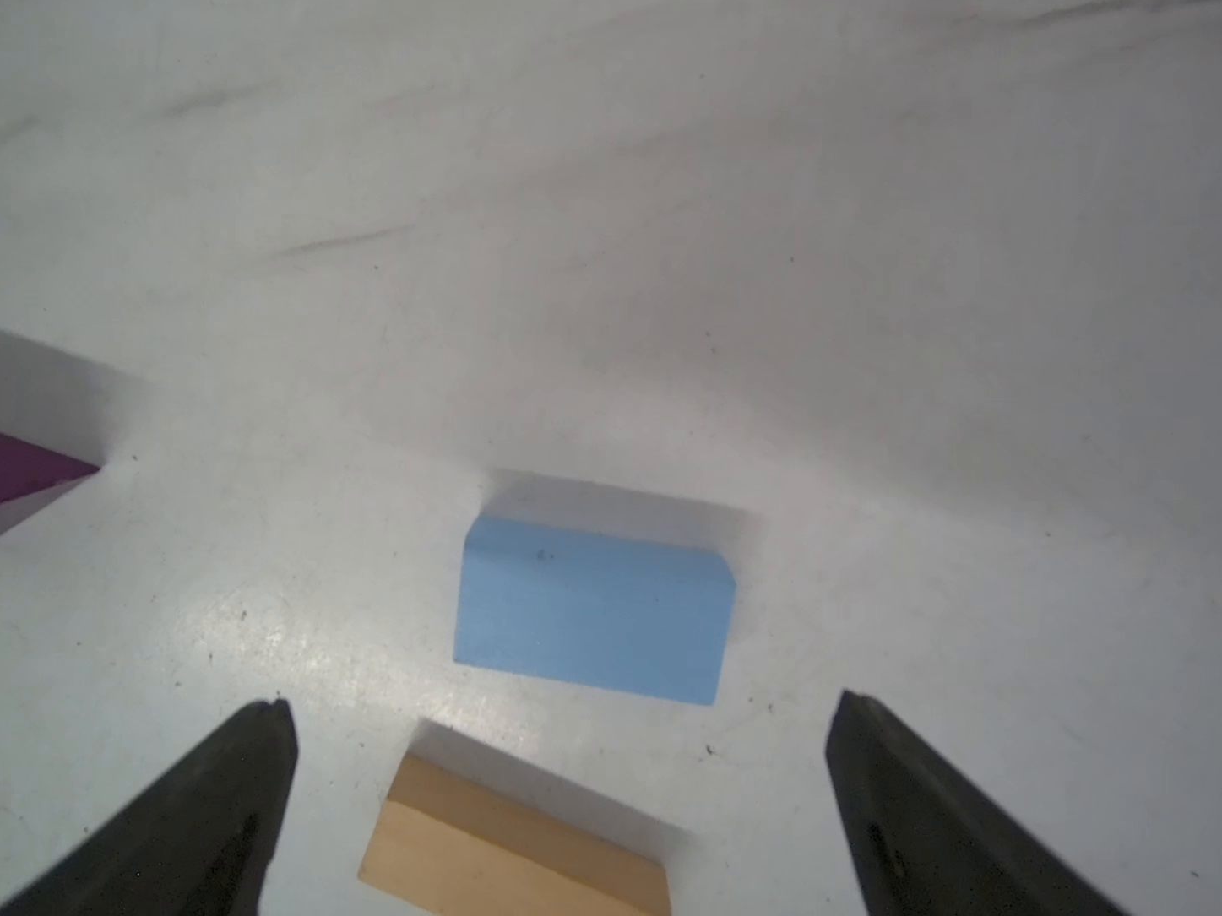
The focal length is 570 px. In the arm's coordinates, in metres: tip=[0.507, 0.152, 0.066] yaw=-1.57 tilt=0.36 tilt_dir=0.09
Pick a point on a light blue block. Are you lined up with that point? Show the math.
Light blue block: pixel (581, 608)
Where the gripper would land: (572, 639)
Gap right in the picture ≈ 0.001 m
Gap up in the picture ≈ 0.007 m
Picture right, in the arm's axes = (cos(yaw), sin(yaw)) = (cos(-1.57), sin(-1.57)) = (0.001, -1.000)
Picture up, in the arm's axes = (-sin(yaw), cos(yaw)) = (1.000, 0.001)
Move = gap right · picture right + gap up · picture up = 0.001 · (0.001, -1.000) + 0.007 · (1.000, 0.001) = (0.007, -0.001) m
Goal = tip + move = (0.507, 0.152) + (0.007, -0.001) = (0.514, 0.151) m
Distance to move = √(0.007² + (-0.001)²) = 0.007 m
Lined up (within 0.02 m)? 0.007 < 0.02, so yes
